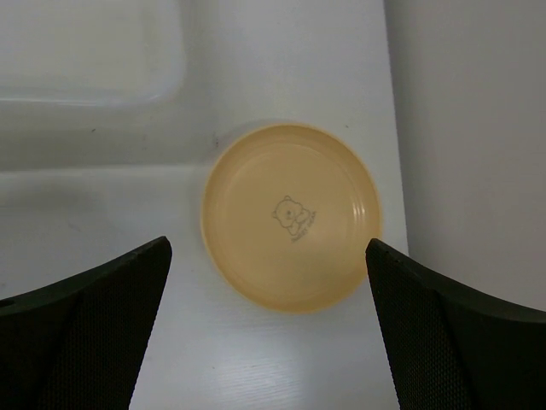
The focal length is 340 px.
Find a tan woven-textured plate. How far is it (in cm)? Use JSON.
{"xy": [291, 209], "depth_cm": 37.0}
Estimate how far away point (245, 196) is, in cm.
35.7
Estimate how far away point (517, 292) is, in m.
0.321
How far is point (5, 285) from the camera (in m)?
0.287
